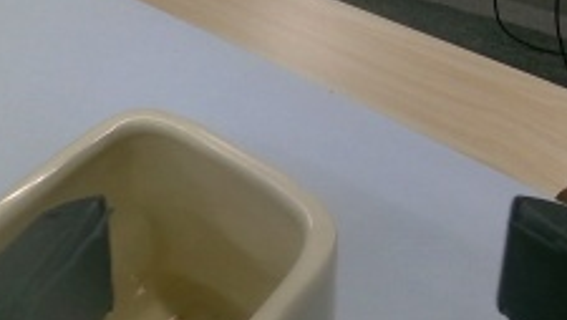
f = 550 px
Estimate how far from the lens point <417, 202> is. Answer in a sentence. From where the picture was taken, point <417, 202> is about 10.4 in away.
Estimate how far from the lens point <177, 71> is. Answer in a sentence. From where the picture was taken, point <177, 71> is about 13.1 in away.
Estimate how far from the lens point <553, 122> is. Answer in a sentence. From where the picture was taken, point <553, 122> is about 12.7 in away.
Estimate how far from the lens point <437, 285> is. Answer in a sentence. From where the picture was taken, point <437, 285> is about 9.3 in away.
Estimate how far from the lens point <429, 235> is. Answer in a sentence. From where the picture was taken, point <429, 235> is about 9.9 in away.
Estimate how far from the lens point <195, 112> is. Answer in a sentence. From where the picture was taken, point <195, 112> is about 12.2 in away.
